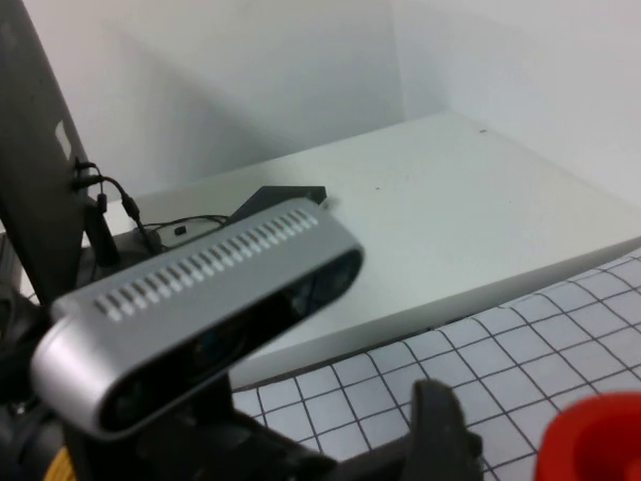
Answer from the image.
Operator: How far does the camera sit from the spot at <344, 191>?
Robot: Approx. 39.1 in
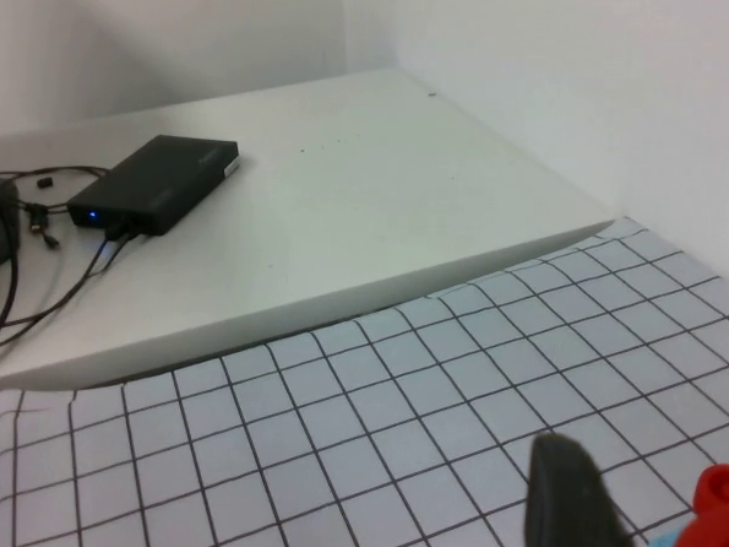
Operator: How far does the camera sit from the blue light at pixel <93, 215>?
Robot: Approx. 30.5 in
